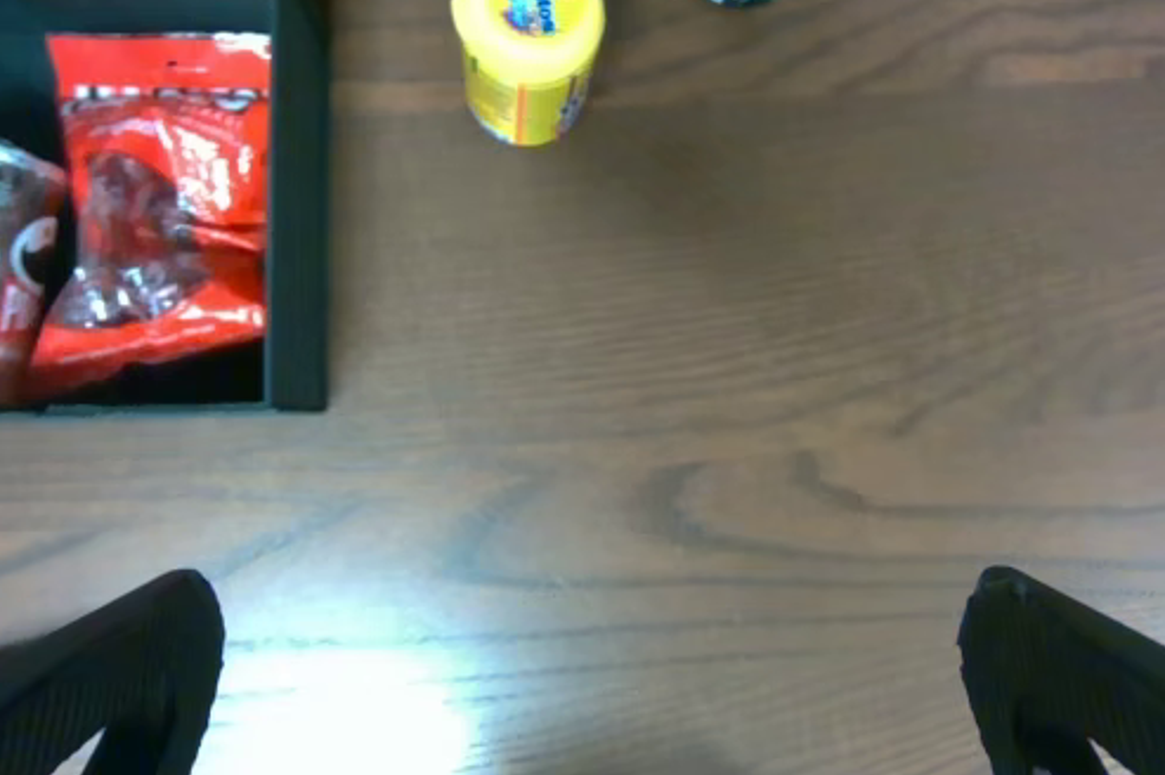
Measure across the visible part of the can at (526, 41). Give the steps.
Real size ~ 5.2 cm
Edge pixels: (461, 41), (599, 41)
Size in pixels = 599 - 461 = 138 px
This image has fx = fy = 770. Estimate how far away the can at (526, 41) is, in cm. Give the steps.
Distance = focal length * real size / size in pixels = 770 * 5.2 / 138 = 29.0 cm
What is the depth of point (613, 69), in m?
0.384
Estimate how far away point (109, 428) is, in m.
0.341
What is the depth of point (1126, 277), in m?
0.405
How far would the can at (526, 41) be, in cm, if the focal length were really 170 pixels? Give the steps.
Distance = focal length * real size / size in pixels = 170 * 5.2 / 138 = 6.4 cm
